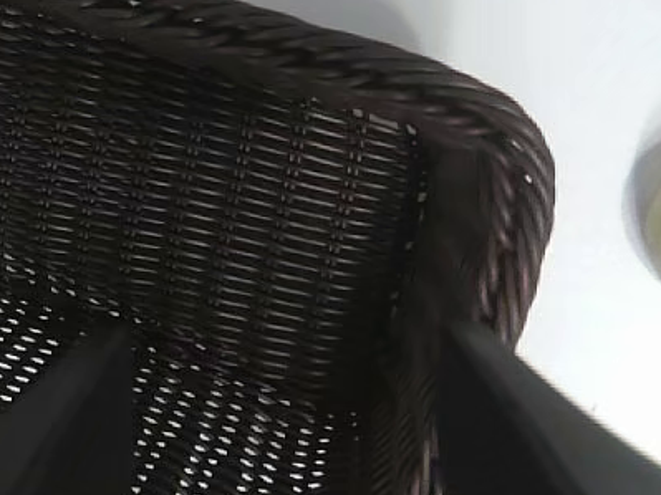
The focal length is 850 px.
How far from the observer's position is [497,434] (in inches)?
3.81

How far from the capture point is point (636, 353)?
32.4 cm

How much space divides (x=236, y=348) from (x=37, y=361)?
77 mm

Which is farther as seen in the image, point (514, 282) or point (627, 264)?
point (627, 264)

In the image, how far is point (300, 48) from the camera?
233 millimetres

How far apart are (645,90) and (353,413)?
0.527 ft

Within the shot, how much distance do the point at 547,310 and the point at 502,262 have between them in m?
0.102

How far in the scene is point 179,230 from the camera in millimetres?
339

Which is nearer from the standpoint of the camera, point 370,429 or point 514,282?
point 514,282

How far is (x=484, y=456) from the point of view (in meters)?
0.102

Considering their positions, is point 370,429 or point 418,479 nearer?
point 418,479

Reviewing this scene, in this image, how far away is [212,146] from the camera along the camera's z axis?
332 millimetres

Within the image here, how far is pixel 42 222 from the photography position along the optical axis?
34.7cm

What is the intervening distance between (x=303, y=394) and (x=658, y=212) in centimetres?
14.6

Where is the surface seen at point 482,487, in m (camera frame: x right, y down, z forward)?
(0.017, 0.027, 0.103)

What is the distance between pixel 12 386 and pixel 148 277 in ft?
0.215

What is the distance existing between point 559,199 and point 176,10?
0.163 metres

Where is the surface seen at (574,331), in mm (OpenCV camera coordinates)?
(89, 30, 326)

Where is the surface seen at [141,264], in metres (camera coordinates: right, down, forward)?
(-0.077, 0.007, 0.343)

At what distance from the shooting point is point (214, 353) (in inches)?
13.49

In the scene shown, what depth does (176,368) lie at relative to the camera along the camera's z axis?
341mm
